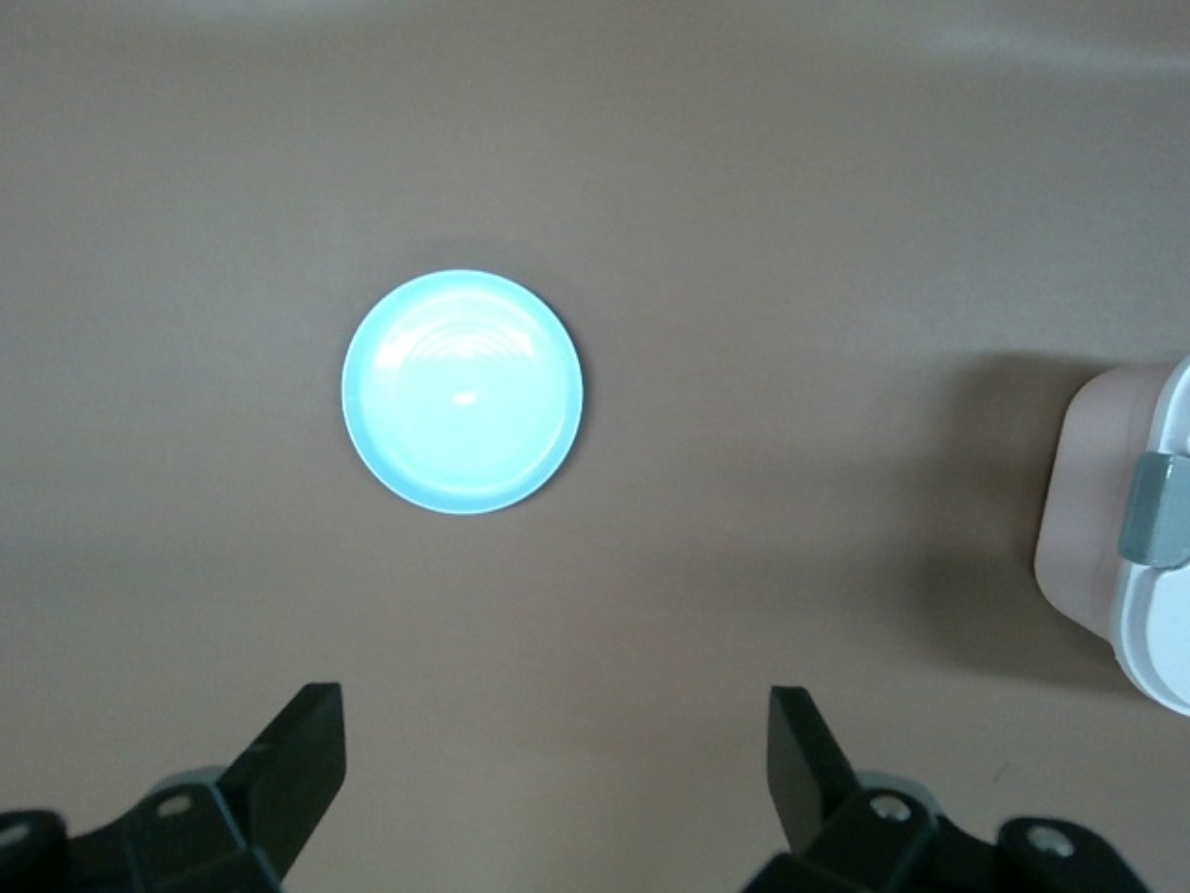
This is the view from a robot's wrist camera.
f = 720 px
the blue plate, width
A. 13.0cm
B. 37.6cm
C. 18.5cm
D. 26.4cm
C
